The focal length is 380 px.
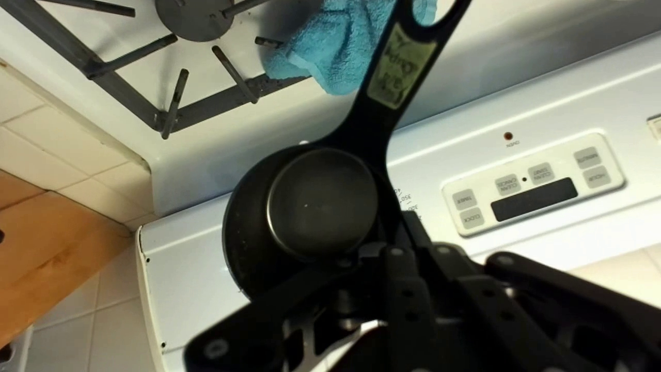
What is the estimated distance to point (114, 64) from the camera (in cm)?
34.4

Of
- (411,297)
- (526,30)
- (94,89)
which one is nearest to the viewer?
(411,297)

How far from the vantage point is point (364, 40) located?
12.64 inches

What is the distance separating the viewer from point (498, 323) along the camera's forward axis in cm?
8.6

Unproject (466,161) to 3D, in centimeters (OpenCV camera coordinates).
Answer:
(12.4, -2.5, 35.3)

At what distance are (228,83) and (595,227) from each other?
392 millimetres

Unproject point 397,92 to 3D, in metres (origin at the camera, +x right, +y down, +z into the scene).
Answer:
(0.024, -0.036, 0.141)

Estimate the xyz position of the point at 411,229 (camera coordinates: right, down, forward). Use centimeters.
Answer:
(3.0, 1.6, 14.5)

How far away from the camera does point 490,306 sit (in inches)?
3.63

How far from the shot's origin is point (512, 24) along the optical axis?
0.423m

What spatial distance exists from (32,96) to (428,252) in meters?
0.421

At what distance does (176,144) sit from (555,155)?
1.376 ft

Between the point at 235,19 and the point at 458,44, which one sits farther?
the point at 458,44

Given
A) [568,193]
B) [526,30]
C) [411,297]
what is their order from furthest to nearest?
[526,30] → [568,193] → [411,297]

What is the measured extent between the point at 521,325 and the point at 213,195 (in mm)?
429

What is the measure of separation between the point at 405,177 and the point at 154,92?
295 mm

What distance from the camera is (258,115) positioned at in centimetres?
45.9

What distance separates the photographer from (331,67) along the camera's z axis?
1.176 ft

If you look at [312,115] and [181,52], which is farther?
[312,115]

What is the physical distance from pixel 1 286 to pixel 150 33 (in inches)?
11.52

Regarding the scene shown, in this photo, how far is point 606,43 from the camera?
0.407m

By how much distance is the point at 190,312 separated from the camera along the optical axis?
1.312 ft
